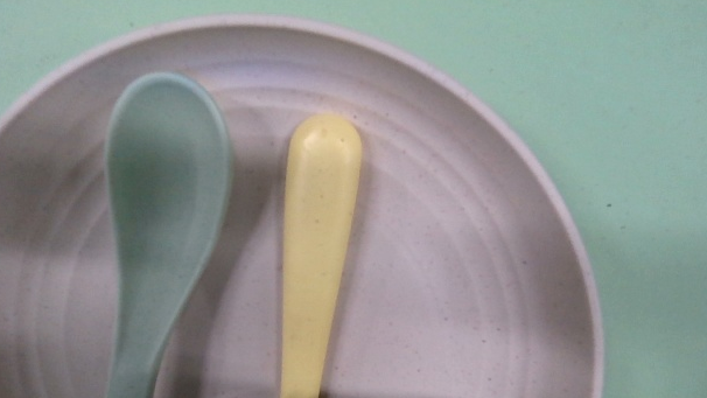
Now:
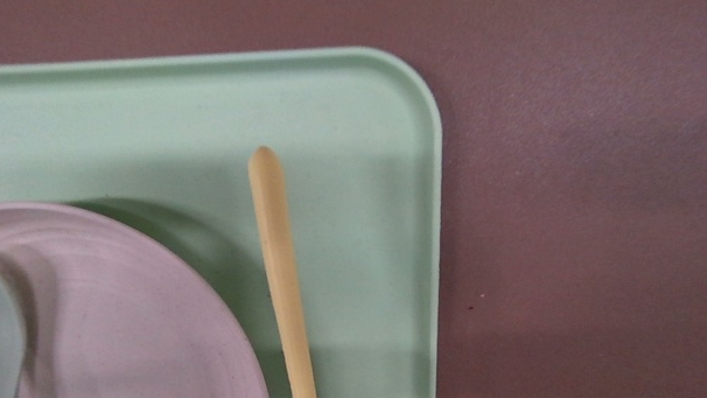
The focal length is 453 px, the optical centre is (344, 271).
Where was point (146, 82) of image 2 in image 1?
out of view
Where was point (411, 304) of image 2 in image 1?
out of view
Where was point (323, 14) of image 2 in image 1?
out of view
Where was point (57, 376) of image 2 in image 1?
[223, 331]
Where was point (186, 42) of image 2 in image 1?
out of view
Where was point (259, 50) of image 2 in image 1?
out of view
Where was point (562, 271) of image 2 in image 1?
out of view
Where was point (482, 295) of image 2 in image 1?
out of view
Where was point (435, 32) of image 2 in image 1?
out of view
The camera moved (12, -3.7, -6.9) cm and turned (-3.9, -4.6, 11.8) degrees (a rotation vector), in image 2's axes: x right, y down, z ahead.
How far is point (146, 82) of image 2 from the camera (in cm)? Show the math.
In image 1: out of view, so can't triangulate
Depth by eye ≈ 19.0 cm
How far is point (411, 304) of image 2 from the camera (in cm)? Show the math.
In image 1: out of view, so can't triangulate
Depth by eye ≈ 20.3 cm
